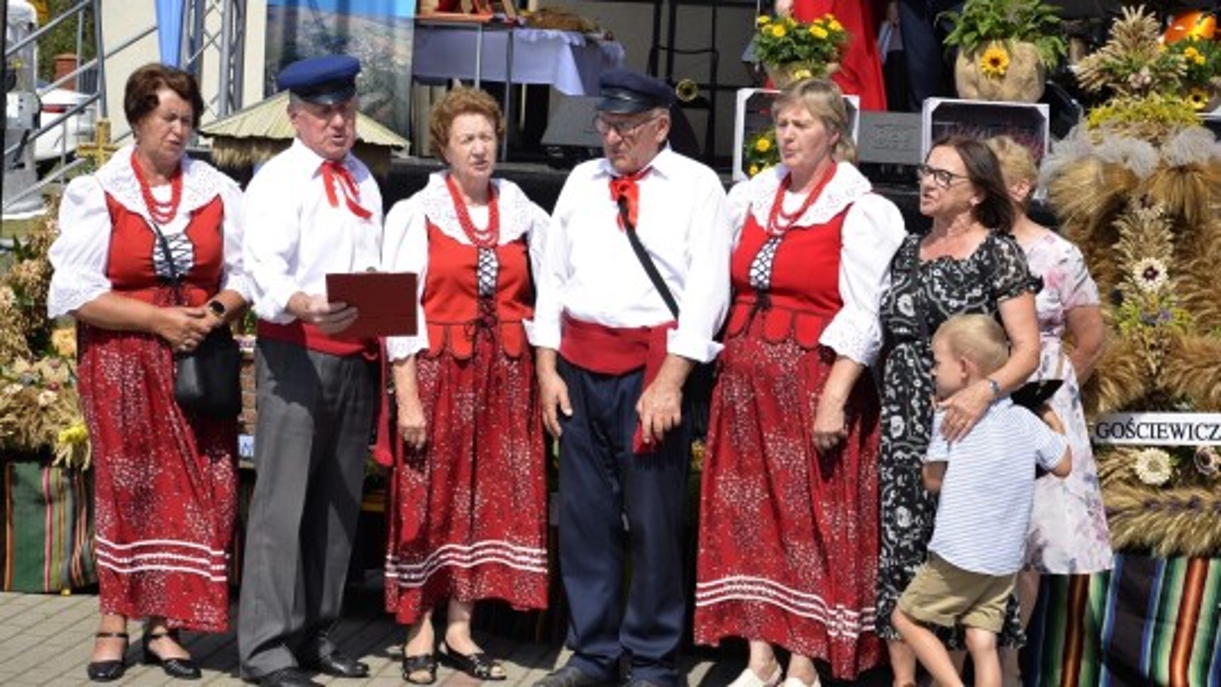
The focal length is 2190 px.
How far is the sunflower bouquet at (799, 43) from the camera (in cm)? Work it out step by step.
Edge pixels: (751, 44), (847, 44)
Actual size ≈ 38.2 cm
Size in pixels = 847 - 751 = 96 px
Distance from the camera = focal length * actual size / size in pixels = 2190 * 38.2 / 96 = 871.4 cm
